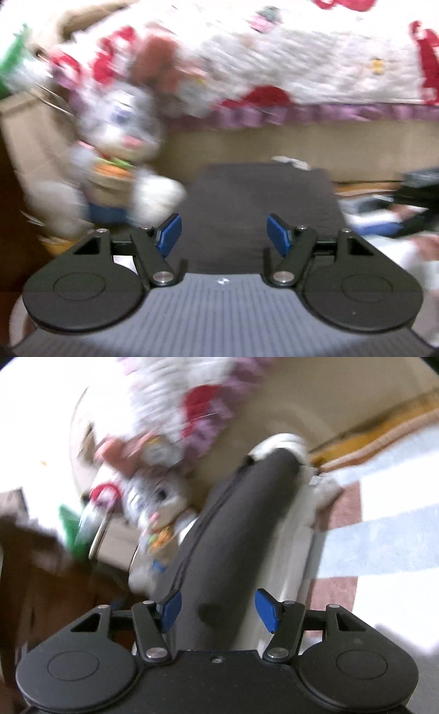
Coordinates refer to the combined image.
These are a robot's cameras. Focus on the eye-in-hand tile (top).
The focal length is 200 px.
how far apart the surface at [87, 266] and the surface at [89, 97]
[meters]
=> Estimated: 0.684 m.
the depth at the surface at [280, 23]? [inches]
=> Somewhere near 14.3 in.
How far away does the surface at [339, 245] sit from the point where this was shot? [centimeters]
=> Roughly 7.7 cm.
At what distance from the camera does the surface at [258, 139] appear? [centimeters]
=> The camera is 51.4 cm from the surface at [258, 139].
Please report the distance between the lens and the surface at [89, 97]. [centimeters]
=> Somewhere near 53.0 cm.
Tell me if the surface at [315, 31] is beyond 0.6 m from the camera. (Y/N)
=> N
